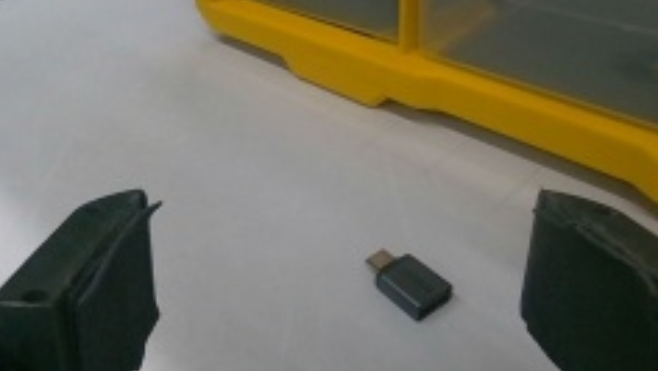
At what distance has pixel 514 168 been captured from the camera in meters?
0.228

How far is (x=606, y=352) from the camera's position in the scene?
0.086m

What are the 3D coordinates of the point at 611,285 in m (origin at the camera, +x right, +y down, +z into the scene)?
(0.039, 0.014, 0.085)

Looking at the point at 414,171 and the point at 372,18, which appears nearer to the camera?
the point at 414,171

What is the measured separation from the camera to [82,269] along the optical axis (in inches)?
2.94

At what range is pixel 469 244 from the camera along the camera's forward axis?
199 mm

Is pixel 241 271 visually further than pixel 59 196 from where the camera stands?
No

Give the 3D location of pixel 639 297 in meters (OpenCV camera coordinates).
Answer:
(0.040, 0.014, 0.079)

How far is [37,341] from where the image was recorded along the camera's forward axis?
0.066m

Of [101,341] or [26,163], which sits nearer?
[101,341]

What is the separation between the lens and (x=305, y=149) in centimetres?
24.7

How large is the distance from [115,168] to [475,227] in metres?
0.144

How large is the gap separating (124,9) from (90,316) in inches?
13.85

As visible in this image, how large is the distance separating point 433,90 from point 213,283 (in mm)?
114

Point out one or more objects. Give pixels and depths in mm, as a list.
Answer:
- metal plug (411, 285): 178 mm

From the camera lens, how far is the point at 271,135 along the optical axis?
258 millimetres

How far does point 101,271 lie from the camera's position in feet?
0.253

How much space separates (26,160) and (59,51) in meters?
0.113
